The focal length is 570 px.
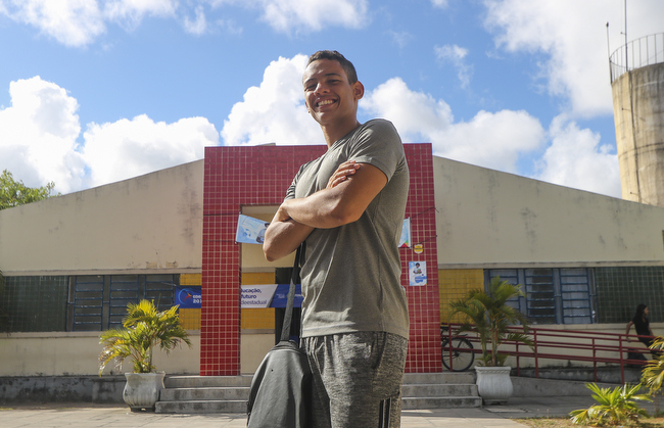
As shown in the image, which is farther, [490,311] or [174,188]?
[174,188]

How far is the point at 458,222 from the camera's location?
13026mm

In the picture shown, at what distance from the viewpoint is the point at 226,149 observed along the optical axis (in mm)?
10717

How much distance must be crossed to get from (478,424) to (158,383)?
17.2 feet

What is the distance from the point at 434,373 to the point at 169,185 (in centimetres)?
720

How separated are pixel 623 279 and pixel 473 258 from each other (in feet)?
11.1

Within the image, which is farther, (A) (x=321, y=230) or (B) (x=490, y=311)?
(B) (x=490, y=311)

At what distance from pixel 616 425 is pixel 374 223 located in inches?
262

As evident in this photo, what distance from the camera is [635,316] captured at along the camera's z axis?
39.8 ft

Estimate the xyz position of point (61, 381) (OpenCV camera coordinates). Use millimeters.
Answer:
(-5679, 3523, 12042)

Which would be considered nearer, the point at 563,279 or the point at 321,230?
the point at 321,230

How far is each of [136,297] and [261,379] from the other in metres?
11.9

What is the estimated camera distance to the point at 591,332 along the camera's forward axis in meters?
12.4

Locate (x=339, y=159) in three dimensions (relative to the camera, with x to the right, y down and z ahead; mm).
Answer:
(23, -159, 1677)

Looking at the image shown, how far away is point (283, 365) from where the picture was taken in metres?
1.55

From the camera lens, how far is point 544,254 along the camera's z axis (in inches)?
504

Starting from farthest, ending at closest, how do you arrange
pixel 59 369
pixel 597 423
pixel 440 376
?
pixel 59 369 > pixel 440 376 > pixel 597 423

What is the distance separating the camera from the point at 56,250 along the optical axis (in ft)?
42.0

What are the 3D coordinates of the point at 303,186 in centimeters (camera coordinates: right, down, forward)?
(-9, -9, 180)

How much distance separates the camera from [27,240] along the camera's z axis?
1282cm

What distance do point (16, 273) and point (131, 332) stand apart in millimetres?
4880

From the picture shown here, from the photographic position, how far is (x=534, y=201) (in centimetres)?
1295

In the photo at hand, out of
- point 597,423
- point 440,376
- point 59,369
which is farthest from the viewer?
point 59,369
